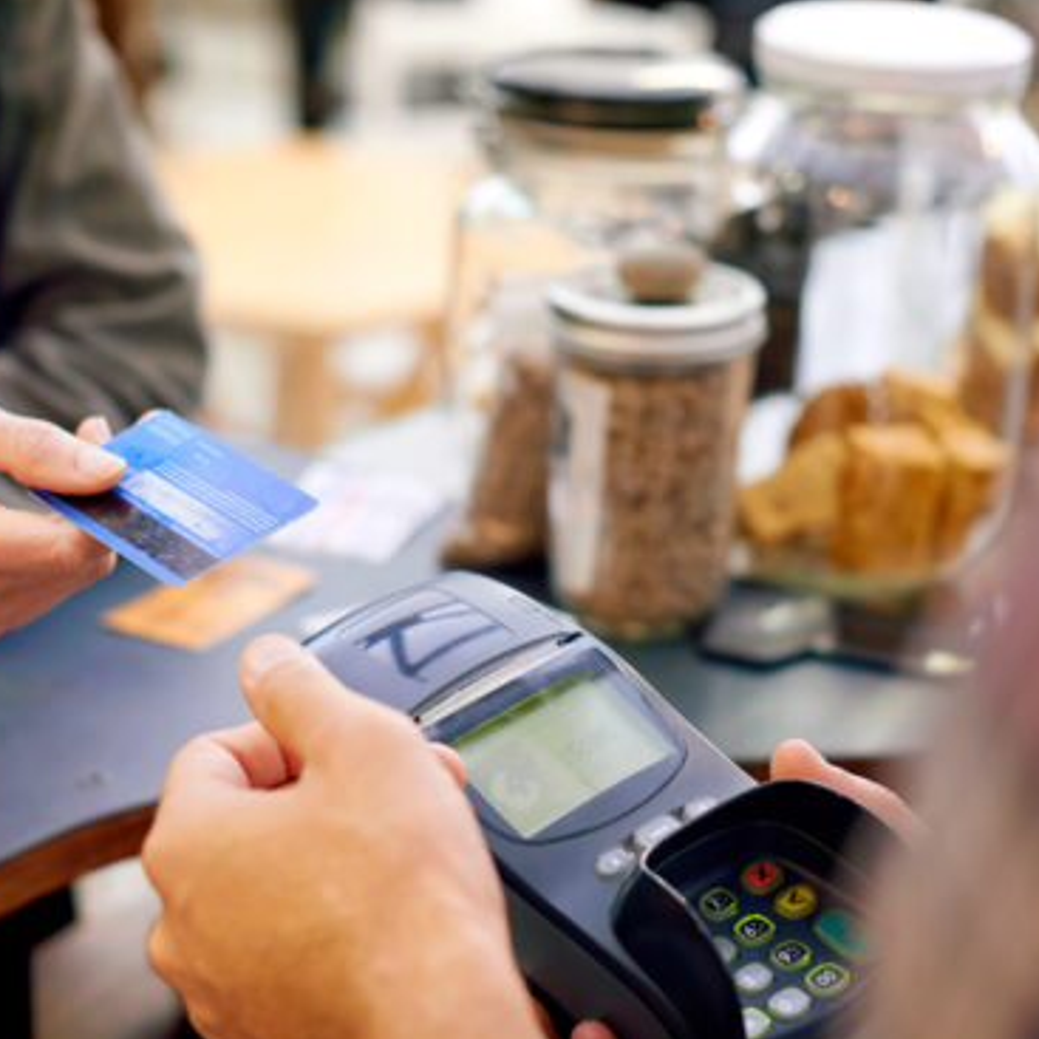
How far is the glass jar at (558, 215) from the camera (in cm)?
125.9
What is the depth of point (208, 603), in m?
1.169
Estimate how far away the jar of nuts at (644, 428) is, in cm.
110.6
